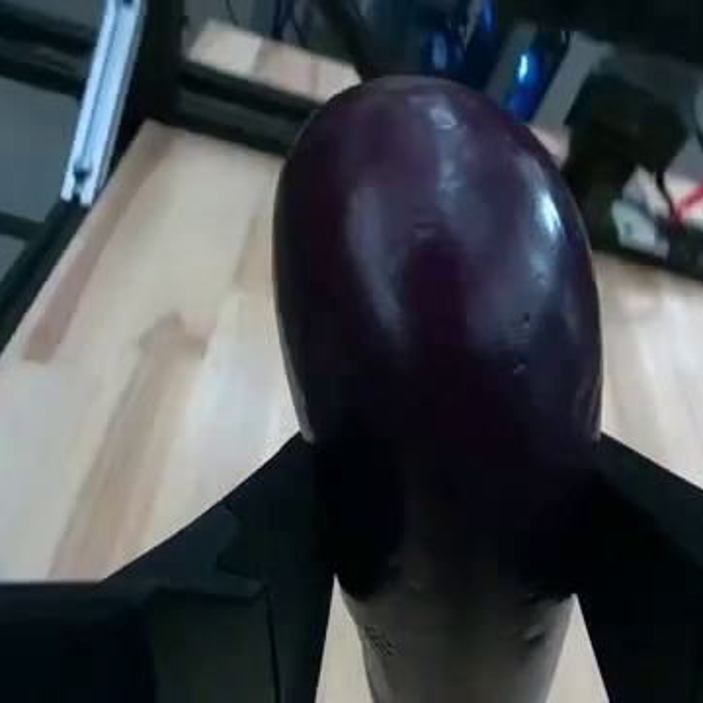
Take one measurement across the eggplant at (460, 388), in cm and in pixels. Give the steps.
True span ≈ 3.8 cm
Opposite edges: (296, 403), (599, 377)
Apparent span = √((599 - 296)² + (403 - 377)²) = 304 px
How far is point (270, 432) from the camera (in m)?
0.34
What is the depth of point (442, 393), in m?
0.07
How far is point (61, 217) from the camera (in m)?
0.39
